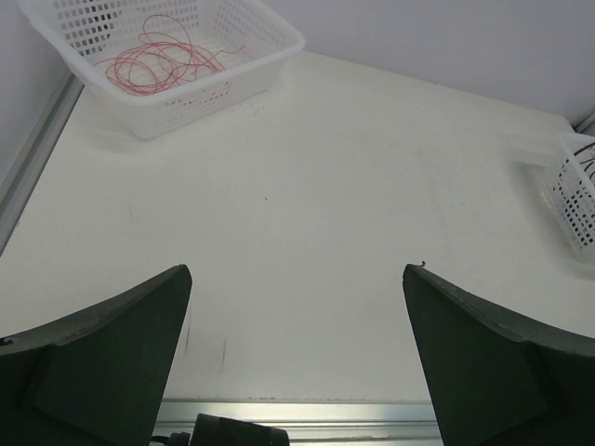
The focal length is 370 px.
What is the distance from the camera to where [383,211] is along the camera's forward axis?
585 millimetres

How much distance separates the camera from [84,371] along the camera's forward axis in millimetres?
77

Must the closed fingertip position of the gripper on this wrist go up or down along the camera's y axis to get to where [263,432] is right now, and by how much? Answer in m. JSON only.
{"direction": "down", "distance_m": 0.123}

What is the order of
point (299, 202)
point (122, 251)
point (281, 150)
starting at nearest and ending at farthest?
point (122, 251) < point (299, 202) < point (281, 150)

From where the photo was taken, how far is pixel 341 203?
57.3 centimetres

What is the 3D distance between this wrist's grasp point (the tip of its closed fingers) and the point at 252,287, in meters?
0.317

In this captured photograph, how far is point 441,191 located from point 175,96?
0.473 m

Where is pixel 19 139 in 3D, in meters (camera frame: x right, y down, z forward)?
(-0.382, -0.136, 0.523)

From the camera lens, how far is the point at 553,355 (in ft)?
0.193

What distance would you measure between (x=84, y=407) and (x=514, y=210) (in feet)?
2.517

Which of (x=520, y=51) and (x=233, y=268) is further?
(x=520, y=51)

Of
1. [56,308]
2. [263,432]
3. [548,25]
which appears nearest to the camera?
[263,432]

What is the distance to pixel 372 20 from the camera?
742mm

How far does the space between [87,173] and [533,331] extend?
53.6cm

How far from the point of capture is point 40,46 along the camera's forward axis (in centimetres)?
53.7

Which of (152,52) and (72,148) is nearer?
(72,148)

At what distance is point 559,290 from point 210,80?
25.41 inches

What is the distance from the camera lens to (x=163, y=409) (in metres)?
0.369

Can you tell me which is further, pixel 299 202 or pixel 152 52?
pixel 152 52

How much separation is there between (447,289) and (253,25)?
682 millimetres

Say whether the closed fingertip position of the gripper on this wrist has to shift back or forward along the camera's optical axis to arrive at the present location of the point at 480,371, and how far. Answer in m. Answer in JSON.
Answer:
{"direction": "back", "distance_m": 0.065}

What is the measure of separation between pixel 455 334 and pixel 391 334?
40.0 cm

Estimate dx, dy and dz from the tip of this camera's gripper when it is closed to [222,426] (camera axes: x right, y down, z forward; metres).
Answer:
(-0.042, 0.116, 0.099)

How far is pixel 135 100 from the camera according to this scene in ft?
1.427

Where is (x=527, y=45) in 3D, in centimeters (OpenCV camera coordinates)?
(54.6, -42.2, 78.4)

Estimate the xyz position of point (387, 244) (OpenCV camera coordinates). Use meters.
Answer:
(0.154, 0.018, 0.550)

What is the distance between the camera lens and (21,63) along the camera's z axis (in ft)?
1.685
